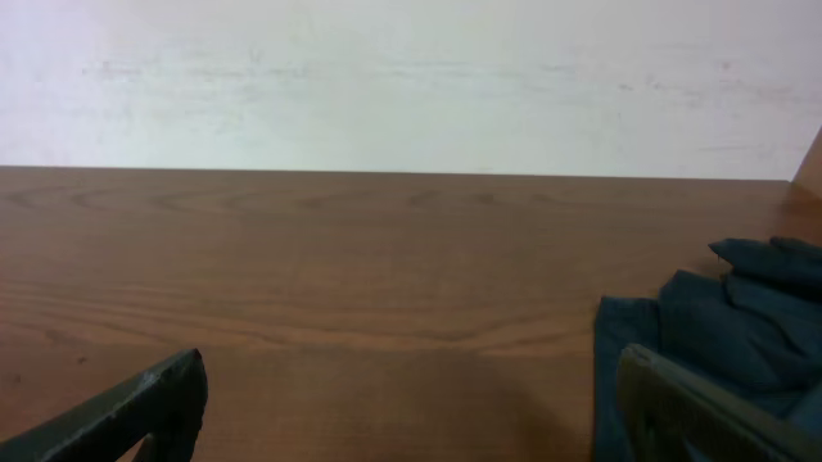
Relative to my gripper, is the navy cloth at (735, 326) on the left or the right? Looks like right.
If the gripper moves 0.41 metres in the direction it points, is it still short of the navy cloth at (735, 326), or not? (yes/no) no
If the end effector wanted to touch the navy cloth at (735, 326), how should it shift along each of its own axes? The gripper should go 0.233 metres right, 0.114 metres down and 0.169 metres forward.
